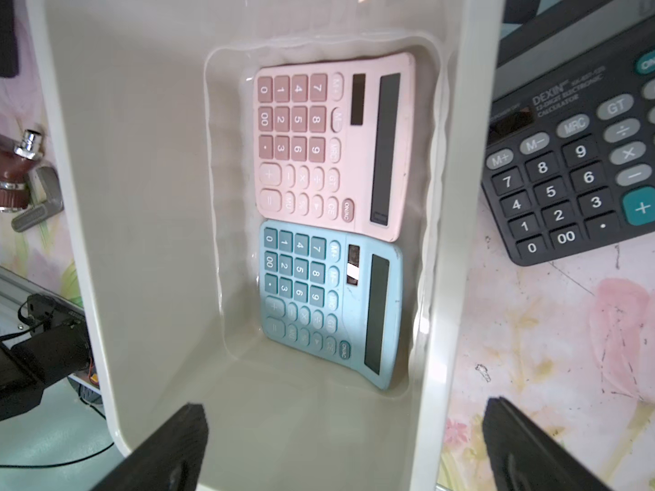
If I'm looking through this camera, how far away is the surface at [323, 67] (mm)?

Approx. 234 millimetres

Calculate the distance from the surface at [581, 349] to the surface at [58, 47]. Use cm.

Approx. 38.8 centimetres

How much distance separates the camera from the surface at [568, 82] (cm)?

Approx. 17.7 centimetres

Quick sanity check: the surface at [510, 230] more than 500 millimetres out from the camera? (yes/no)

No

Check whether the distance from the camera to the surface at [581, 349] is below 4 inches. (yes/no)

No

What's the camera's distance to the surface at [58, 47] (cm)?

Approx. 15.8 centimetres

